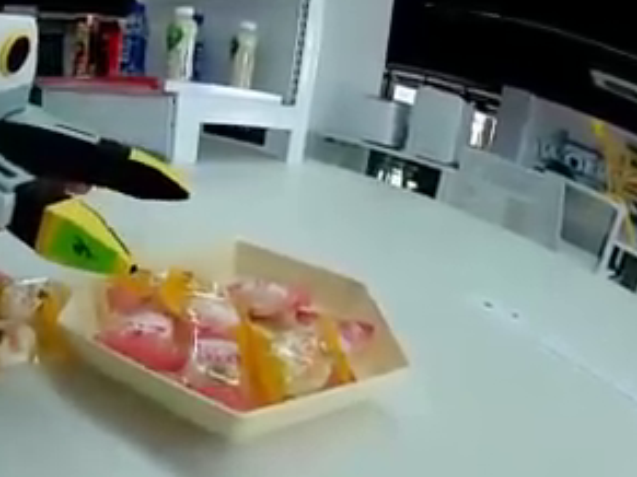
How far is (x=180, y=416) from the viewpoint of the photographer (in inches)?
8.27

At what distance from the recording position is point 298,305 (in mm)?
308

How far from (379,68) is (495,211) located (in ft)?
6.603

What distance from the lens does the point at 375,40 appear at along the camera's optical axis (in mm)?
3238

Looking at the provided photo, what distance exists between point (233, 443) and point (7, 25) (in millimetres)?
251

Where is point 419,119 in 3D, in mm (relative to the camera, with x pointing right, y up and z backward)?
(570, 661, -2457)

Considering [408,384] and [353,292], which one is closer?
[408,384]

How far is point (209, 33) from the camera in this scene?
44.07 inches

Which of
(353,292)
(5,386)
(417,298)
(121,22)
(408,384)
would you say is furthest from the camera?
(121,22)

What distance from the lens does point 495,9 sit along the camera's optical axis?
4.555m

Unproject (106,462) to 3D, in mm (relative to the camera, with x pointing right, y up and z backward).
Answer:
(-89, -96, -167)

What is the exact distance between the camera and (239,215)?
1.919 ft

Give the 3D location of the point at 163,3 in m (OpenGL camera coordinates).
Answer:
(-0.396, 0.712, -1.182)

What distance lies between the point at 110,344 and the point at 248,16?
1062mm

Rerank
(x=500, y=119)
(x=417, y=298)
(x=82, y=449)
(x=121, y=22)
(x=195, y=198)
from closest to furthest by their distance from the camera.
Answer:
(x=82, y=449), (x=417, y=298), (x=195, y=198), (x=121, y=22), (x=500, y=119)

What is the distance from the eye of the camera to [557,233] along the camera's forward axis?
1.584m

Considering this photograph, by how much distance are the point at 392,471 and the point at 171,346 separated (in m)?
0.132

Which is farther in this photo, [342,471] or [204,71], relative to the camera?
[204,71]

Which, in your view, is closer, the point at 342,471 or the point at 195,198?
the point at 342,471

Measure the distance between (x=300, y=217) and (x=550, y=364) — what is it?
37.7 cm

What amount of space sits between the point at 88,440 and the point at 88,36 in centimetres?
131.0

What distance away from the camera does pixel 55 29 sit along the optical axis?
5.047 meters

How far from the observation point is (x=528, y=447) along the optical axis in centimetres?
25.4
